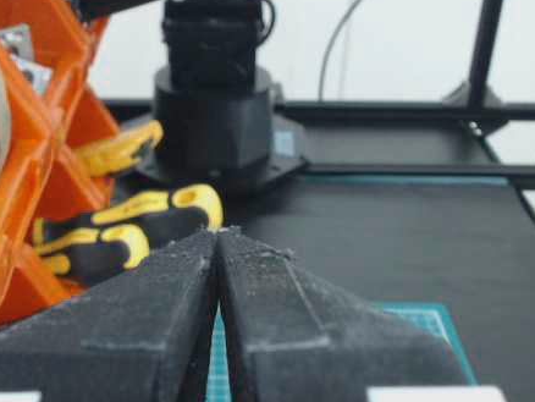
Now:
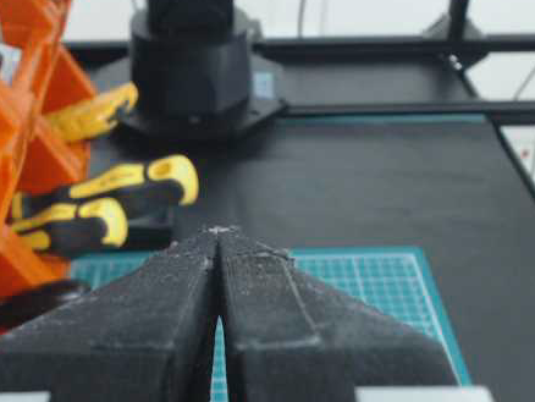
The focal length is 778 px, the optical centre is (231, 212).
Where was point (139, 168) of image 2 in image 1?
[164, 195]
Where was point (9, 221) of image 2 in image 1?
[30, 242]
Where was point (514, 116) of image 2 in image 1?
out of view
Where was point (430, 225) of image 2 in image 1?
[453, 282]
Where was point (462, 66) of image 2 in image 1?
[482, 133]
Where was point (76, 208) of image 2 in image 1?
[98, 232]
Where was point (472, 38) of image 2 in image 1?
[491, 106]
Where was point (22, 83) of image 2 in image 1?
[52, 99]
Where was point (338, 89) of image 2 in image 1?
[359, 150]
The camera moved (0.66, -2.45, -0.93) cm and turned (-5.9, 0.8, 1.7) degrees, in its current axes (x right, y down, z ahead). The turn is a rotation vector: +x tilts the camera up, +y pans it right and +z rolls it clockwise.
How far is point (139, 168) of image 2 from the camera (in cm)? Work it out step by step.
In image 1: (164, 195)
Lens distortion: small
Corrected for the turn = (164, 195) rotated by (5.9, -0.8, -1.7) degrees = (151, 117)
Shift in y = 117 - 168 = -51 px
Pixels from centre = 117 - 212 = -95 px
Depth = (focal length * move down - pixels from centre * move ahead) / shift = (778 * (-2.45) - (-95) * (-0.93)) / (-51) = (-1906.1 - 88.35) / (-51) = -1994.45 / (-51) = 39.1 cm
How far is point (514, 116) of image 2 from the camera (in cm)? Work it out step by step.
In image 1: out of view, so can't triangulate
Estimated depth ~ 77.9 cm
